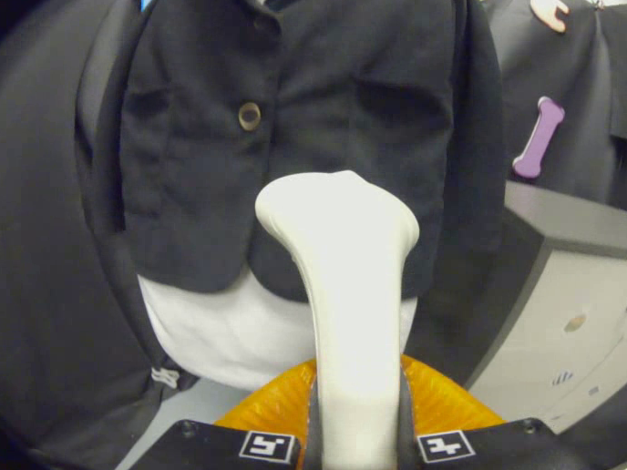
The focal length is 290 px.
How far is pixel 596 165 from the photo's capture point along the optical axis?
0.598m

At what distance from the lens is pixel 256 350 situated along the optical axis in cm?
31.0

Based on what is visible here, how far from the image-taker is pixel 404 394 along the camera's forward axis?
0.308ft

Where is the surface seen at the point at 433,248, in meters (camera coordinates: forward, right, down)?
(0.267, 0.115, 0.014)

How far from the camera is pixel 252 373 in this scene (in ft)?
1.083

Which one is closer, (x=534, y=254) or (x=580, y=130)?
(x=534, y=254)

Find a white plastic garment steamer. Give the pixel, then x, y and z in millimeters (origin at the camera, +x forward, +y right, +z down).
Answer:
[348, 301], at (117, 14, 32)

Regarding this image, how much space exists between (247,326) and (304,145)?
21.9 centimetres

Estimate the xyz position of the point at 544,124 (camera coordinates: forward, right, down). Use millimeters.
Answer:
(613, 669, -399)

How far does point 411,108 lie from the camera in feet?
0.756

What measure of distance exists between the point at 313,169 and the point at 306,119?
5.3 cm

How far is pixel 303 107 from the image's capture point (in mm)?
237

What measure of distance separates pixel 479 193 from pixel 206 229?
281 mm

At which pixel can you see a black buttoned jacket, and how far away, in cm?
[311, 100], 23.5 cm

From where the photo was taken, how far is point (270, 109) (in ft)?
0.777

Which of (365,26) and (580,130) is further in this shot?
(580,130)

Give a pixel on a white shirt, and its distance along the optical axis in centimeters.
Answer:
(229,330), 30.5 centimeters

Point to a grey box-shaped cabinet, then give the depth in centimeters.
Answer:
[593, 310], 23.0 centimeters

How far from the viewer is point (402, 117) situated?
0.770ft

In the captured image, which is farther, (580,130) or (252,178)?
(580,130)

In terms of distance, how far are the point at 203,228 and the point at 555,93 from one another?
3.267ft
